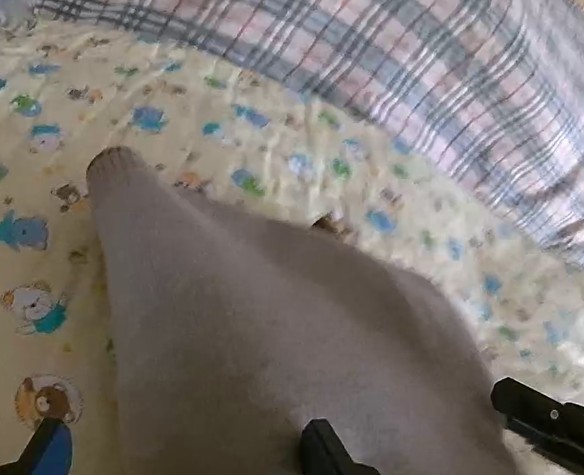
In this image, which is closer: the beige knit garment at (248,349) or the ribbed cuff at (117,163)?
The beige knit garment, it seems.
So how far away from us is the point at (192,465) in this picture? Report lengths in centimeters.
About 11.3cm.
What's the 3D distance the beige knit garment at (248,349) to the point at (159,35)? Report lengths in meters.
Straight line: 0.427m.
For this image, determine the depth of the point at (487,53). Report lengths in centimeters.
About 46.3cm from the camera.
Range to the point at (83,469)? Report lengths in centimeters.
It's roughly 14.0cm from the lens.
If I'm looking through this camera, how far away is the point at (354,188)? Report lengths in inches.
16.3in, roughly.
